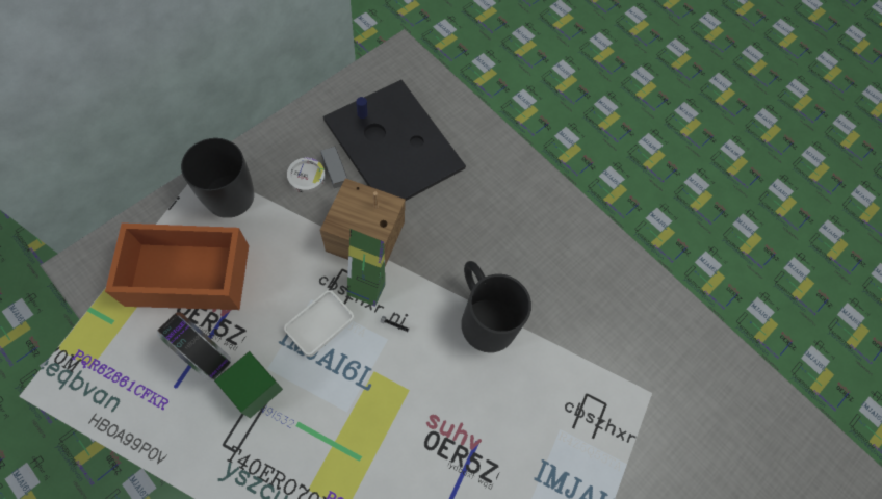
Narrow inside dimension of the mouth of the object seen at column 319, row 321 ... 4.6 cm
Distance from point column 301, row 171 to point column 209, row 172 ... 12.0 cm
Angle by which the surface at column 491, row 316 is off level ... 0 deg
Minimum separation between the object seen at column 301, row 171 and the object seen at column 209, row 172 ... 4.6 cm
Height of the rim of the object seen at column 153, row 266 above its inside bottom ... 5.0 cm
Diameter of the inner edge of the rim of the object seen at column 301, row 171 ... 4.1 cm
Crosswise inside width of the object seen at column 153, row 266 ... 7.4 cm
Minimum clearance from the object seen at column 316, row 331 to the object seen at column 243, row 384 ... 4.6 cm
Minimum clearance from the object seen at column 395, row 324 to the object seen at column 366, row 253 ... 1.7 cm
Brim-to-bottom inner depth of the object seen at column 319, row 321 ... 0.8 cm
